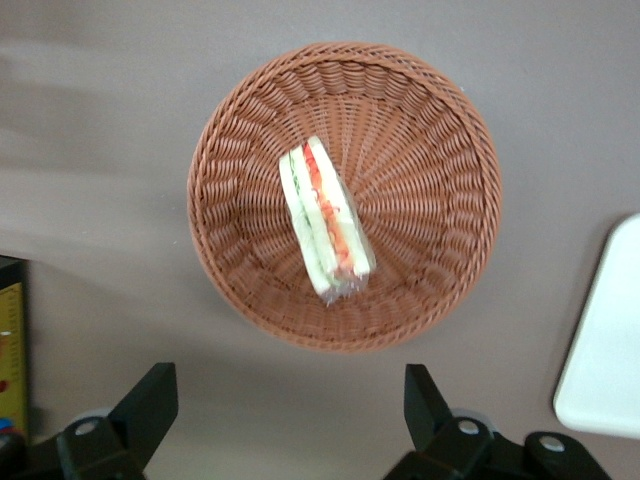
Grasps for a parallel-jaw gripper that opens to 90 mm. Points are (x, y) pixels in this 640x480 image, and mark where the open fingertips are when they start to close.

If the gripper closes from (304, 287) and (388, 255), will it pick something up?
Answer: Yes

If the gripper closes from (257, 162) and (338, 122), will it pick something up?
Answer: No

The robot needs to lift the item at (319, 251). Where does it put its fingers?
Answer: [[300, 288], [390, 246]]

